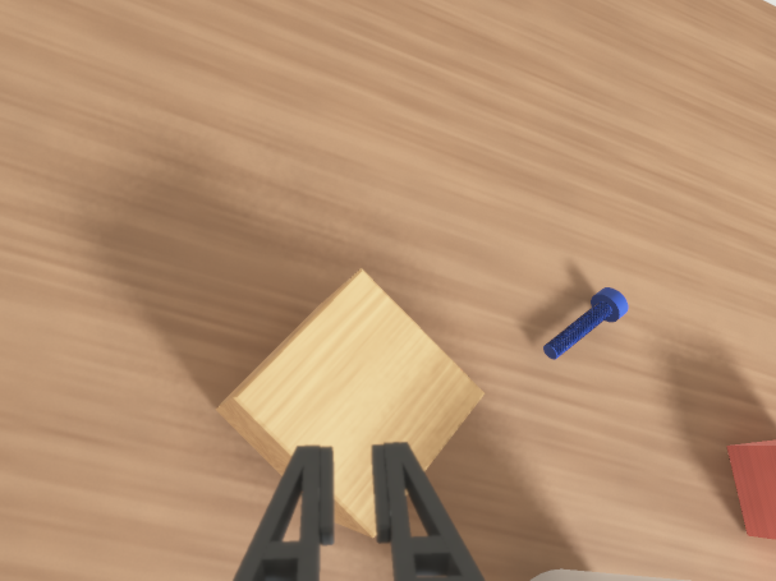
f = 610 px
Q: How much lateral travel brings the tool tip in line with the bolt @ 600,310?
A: Right by 11.6 centimeters.
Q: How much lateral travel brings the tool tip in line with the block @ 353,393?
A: Right by 0.2 centimeters.
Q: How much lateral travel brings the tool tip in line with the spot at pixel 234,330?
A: Left by 4.3 centimeters.
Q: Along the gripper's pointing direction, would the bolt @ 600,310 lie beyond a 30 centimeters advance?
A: No.
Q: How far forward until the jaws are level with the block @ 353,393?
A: 5.8 centimeters.
